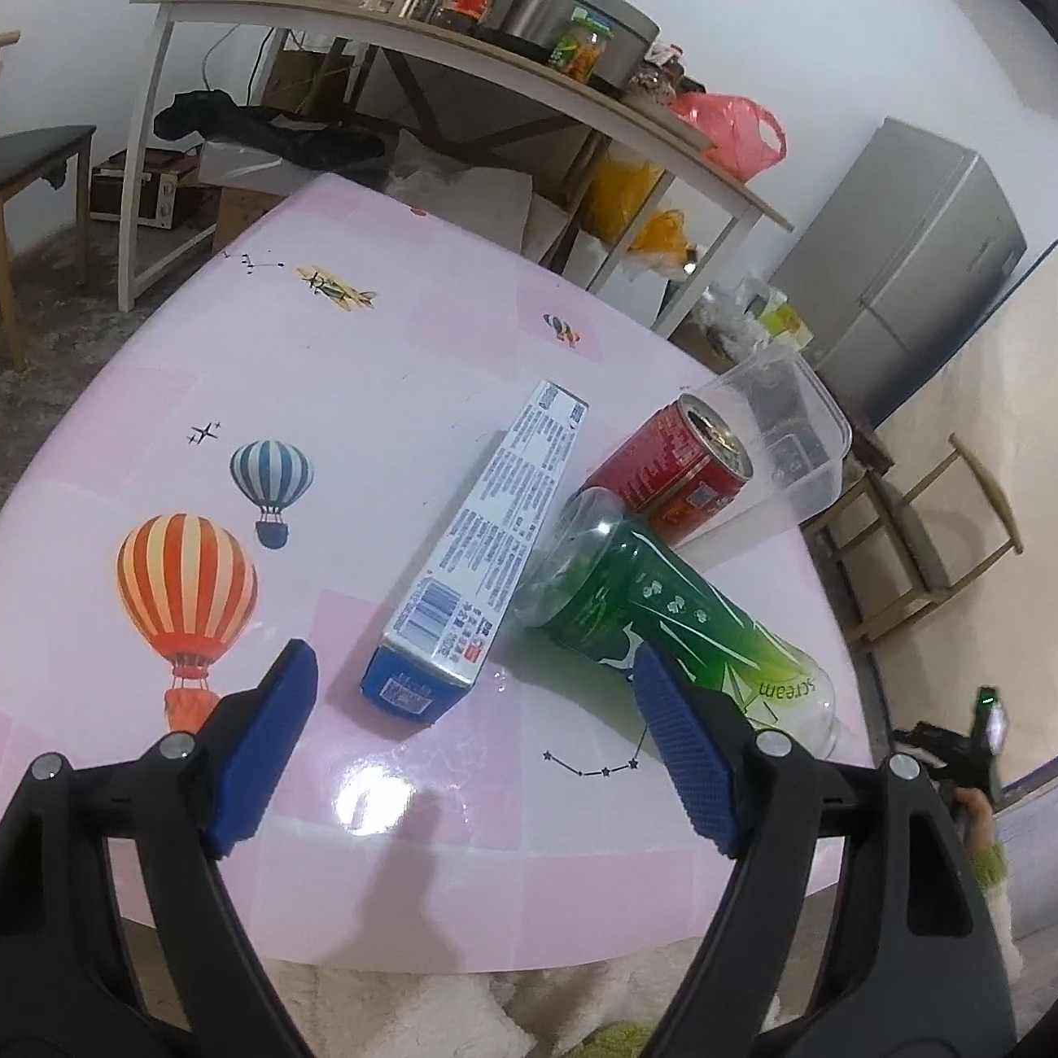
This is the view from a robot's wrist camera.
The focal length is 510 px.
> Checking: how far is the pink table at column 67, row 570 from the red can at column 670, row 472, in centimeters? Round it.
29 cm
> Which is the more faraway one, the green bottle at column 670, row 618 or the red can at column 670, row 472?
the red can
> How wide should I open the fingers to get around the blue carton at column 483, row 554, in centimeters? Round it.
4 cm
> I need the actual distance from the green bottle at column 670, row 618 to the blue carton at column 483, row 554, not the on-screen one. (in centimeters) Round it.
9 cm
